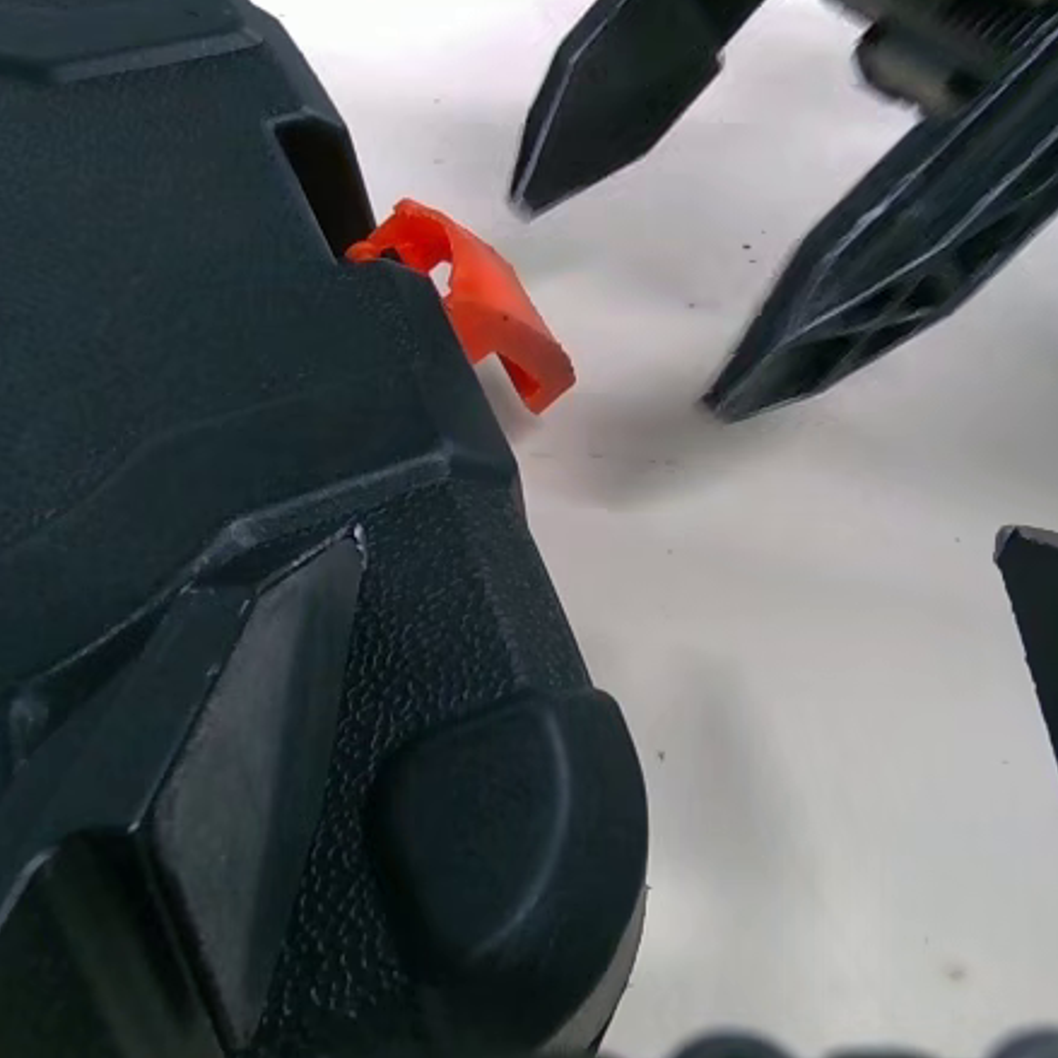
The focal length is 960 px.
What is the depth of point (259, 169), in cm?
14.2
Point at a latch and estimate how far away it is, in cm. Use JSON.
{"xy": [473, 307], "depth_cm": 15.8}
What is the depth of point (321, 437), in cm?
11.3
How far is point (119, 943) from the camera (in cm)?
6.0
